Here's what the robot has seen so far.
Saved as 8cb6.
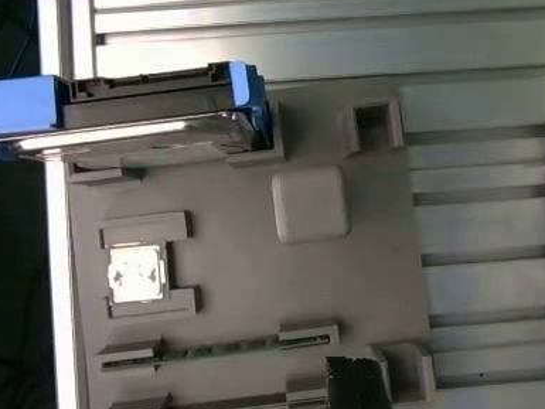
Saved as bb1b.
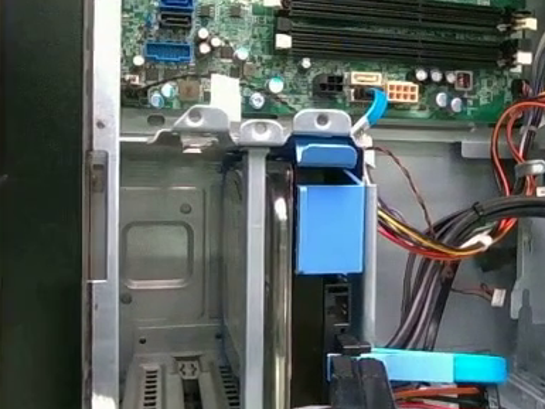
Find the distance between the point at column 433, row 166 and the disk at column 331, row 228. approximately 19.6 cm
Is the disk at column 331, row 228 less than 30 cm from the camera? yes
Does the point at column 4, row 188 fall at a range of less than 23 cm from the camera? yes
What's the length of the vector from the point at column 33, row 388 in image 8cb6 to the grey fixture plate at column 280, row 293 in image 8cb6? approximately 103.4 cm
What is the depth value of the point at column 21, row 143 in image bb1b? approximately 13.6 cm
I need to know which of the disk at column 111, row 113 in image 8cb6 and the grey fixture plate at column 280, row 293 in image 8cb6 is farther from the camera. the grey fixture plate
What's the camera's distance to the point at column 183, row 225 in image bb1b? approximately 32.0 cm
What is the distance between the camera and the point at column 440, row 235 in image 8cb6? approximately 36.0 cm
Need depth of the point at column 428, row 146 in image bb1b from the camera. approximately 34.1 cm
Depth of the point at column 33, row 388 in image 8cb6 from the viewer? approximately 120.5 cm
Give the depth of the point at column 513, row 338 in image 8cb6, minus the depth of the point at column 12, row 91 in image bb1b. 22.4 cm
